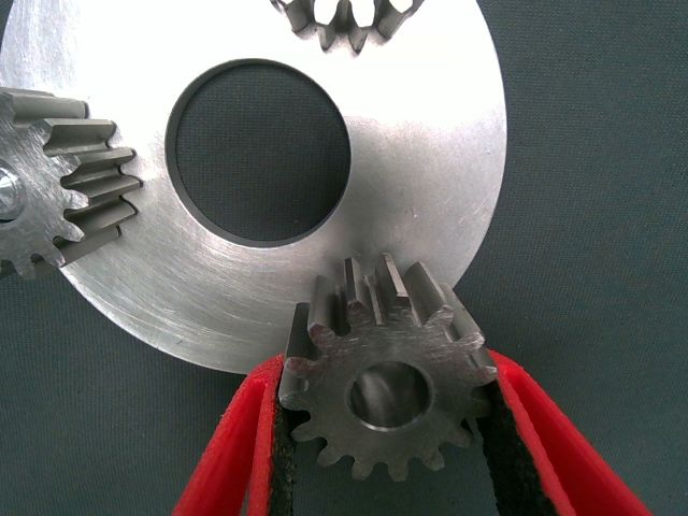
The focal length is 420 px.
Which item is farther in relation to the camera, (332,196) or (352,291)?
(332,196)

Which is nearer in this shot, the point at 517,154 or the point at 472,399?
the point at 472,399

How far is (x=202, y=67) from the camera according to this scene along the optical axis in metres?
0.10

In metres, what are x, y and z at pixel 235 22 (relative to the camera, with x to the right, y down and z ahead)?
(-0.027, -0.060, 0.100)

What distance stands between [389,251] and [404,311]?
48 mm

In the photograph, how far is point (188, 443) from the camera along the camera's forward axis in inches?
5.84

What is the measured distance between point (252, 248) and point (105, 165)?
0.137ft

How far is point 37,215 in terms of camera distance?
0.09 m

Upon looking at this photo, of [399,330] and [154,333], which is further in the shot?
[154,333]

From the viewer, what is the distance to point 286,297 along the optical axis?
0.12 metres

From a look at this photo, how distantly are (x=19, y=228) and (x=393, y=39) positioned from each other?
9.6 cm

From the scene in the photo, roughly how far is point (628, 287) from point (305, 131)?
0.12 meters

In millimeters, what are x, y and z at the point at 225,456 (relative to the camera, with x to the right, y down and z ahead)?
(-20, 31, 67)

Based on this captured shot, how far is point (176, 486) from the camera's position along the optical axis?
6.08 inches

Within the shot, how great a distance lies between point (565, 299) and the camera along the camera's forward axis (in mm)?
136

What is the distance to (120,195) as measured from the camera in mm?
101

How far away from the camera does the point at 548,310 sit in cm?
13.7
